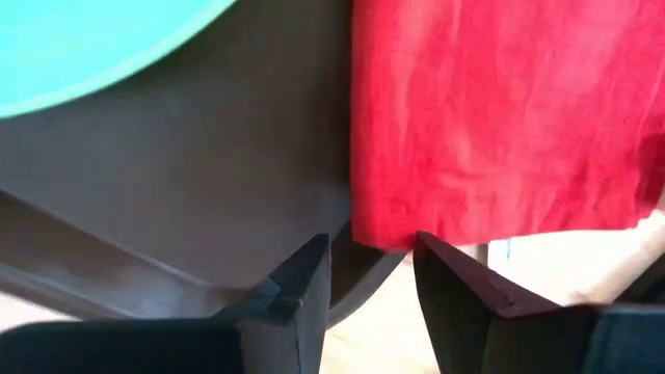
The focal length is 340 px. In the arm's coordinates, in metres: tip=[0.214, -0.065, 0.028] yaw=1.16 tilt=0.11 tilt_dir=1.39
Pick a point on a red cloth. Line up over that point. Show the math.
Red cloth: at (509, 94)
Going straight down, the gripper lands at: (363, 226)
Offset right in the picture ≈ 0.056 m
Offset up in the picture ≈ 0.046 m
Picture right, in the arm's axes = (cos(yaw), sin(yaw)) = (cos(1.16), sin(1.16)) = (0.399, 0.917)
Picture up, in the arm's axes = (-sin(yaw), cos(yaw)) = (-0.917, 0.399)
Move = offset right * picture right + offset up * picture up = 0.056 * (0.399, 0.917) + 0.046 * (-0.917, 0.399) = (-0.020, 0.070) m
Goal = tip + move = (0.214, -0.065) + (-0.020, 0.070) = (0.194, 0.005) m
Length of the move = sqrt((-0.020)^2 + 0.070^2) = 0.073 m
Already lined up (within 0.02 m)? 0.073 >= 0.02, so no
